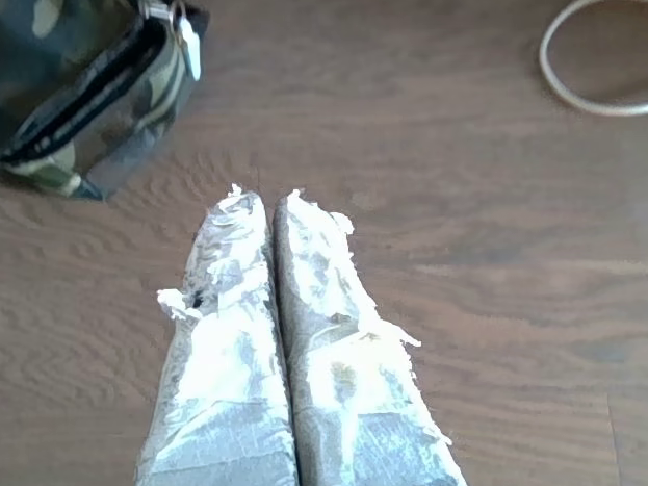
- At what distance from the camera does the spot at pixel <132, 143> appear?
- 64.7 cm.
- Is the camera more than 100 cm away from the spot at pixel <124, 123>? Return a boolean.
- False
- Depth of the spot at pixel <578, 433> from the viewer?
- 66.1 cm.
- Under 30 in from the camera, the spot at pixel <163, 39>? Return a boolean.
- True
